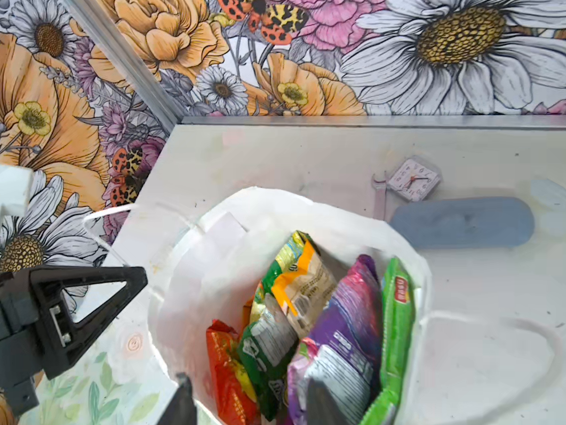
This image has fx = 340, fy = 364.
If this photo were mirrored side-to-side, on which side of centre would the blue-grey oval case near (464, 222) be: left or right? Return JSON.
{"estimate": "left"}
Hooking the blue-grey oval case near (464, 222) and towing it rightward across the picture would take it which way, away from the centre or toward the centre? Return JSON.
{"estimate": "away from the centre"}
